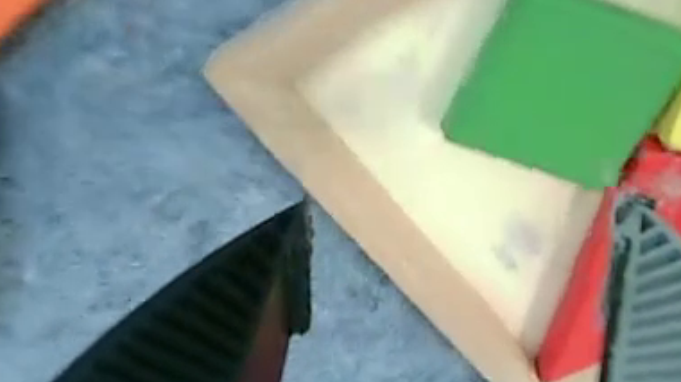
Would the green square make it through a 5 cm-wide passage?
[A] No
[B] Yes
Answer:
B
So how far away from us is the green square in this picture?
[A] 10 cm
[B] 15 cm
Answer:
B
